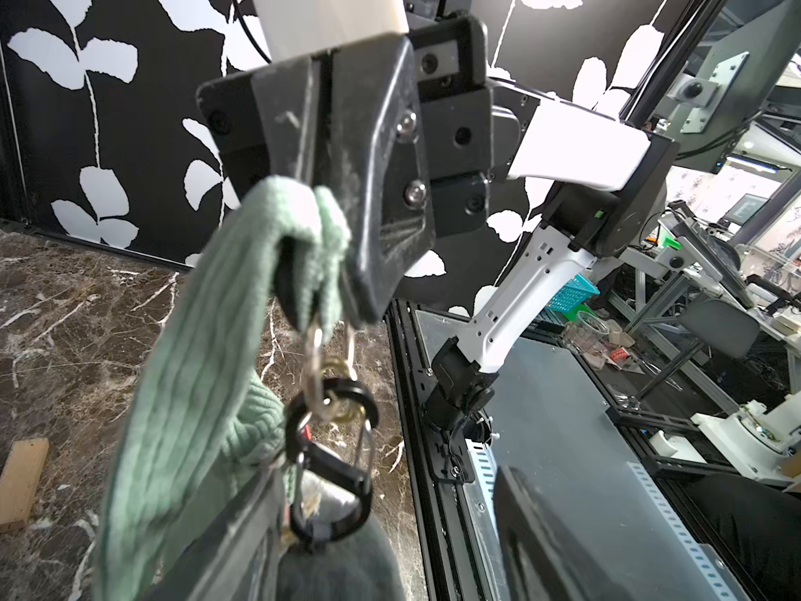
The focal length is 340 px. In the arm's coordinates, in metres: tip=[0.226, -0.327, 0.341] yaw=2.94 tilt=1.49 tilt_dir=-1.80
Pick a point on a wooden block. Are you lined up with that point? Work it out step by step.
Wooden block: pixel (14, 497)
Spot straight below the gripper: below the image
Offset right in the image: about -0.250 m
Offset up in the image: about 0.110 m
Image right, in the arm's axes = (cos(yaw), sin(yaw)) = (cos(2.94), sin(2.94)) = (-0.980, 0.200)
Image up, in the arm's axes = (-sin(yaw), cos(yaw)) = (-0.200, -0.980)
Move = offset right * image right + offset up * image up = -0.250 * (-0.980, 0.200) + 0.110 * (-0.200, -0.980) = (0.223, -0.158) m
Target = tip + move = (0.226, -0.327) + (0.223, -0.158) = (0.449, -0.485) m
Length of the move = sqrt(0.223^2 + (-0.158)^2) = 0.273 m
Lined up (within 0.02 m)? 0.273 >= 0.02, so no
